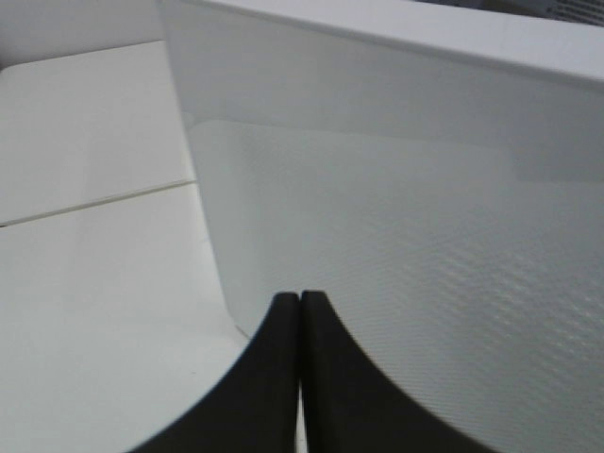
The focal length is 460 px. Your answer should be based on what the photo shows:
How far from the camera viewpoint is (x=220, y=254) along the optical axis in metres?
0.31

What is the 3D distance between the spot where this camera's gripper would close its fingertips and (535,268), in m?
0.07

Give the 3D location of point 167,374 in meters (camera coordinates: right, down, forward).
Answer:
(-0.100, 0.127, 0.354)

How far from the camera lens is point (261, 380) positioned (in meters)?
0.08

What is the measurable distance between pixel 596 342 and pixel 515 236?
0.04 metres

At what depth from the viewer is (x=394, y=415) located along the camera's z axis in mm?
67

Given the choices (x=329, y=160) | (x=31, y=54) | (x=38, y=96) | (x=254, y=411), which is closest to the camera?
(x=254, y=411)

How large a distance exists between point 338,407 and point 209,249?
0.40m

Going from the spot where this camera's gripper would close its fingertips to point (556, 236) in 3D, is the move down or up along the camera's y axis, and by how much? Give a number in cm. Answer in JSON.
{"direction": "up", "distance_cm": 2.4}

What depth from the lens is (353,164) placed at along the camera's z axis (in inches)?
6.46

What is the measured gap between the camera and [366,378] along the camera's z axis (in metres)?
0.08

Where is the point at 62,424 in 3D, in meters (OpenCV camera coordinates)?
(-0.167, 0.154, 0.331)

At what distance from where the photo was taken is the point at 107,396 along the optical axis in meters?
0.34

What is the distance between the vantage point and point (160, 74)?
865 mm

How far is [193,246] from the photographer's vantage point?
18.40 inches

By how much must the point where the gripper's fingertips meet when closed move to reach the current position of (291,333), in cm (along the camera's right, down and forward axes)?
(-0.2, -0.6, -2.6)

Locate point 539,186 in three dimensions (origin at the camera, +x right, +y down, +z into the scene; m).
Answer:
(0.058, -0.005, 0.115)

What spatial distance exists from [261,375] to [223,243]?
219mm

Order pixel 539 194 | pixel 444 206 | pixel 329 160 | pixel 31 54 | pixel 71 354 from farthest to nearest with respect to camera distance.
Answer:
pixel 31 54, pixel 71 354, pixel 329 160, pixel 444 206, pixel 539 194

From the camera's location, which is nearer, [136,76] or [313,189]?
[313,189]

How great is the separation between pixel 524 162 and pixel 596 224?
2.1cm

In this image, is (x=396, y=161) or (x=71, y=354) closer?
(x=396, y=161)

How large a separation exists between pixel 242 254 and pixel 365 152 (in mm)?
147

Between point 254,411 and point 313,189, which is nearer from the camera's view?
point 254,411

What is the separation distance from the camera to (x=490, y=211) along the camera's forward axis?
129 mm

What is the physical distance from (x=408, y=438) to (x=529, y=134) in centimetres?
8.1

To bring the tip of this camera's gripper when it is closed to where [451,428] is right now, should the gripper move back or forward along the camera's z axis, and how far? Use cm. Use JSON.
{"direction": "back", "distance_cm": 5.8}
